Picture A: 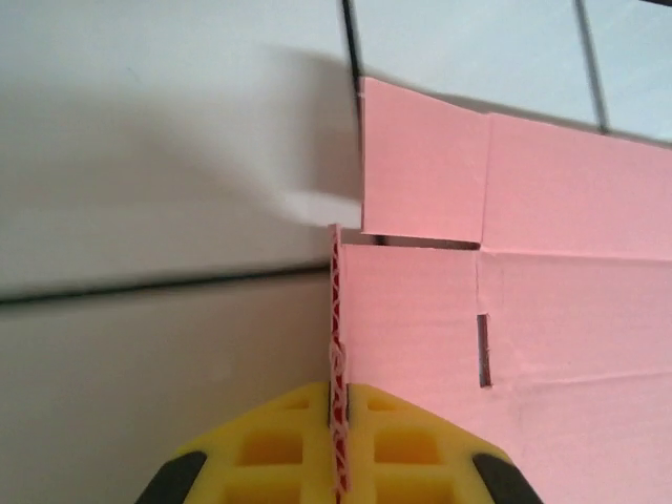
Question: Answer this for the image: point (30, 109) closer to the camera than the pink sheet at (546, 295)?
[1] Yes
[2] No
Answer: 1

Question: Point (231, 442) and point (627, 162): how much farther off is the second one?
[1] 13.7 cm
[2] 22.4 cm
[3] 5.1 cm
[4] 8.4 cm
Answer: 4

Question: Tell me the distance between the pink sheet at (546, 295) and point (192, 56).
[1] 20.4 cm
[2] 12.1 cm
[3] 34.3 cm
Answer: 2

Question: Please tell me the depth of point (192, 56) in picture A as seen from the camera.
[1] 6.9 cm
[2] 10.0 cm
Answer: 2

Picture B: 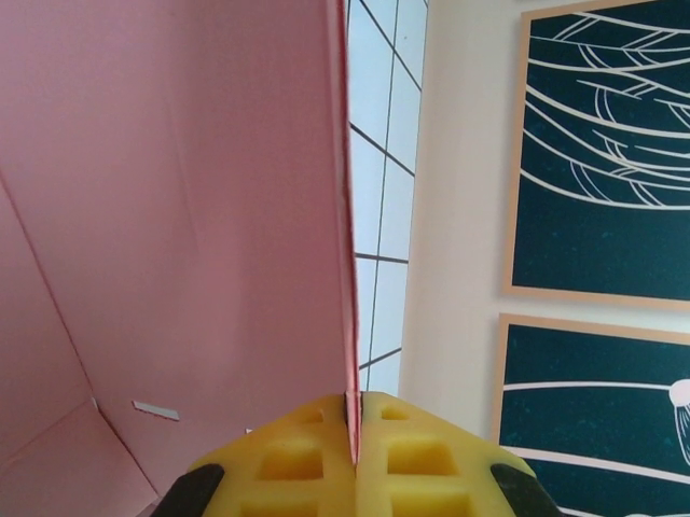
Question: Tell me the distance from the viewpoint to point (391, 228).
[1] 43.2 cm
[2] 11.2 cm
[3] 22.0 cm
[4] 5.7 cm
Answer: 1

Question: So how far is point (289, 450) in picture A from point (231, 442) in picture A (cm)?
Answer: 1.1 cm

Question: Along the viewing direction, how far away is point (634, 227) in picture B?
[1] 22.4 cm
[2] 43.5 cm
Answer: 2

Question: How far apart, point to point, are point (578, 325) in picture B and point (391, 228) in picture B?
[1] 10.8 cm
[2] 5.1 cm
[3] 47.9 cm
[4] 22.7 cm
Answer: 4

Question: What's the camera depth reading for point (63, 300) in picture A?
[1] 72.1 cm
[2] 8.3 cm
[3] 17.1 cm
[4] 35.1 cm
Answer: 2

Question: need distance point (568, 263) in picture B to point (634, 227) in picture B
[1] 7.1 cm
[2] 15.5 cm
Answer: 1

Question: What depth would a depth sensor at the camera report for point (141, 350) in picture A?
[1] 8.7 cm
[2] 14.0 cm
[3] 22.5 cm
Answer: 1

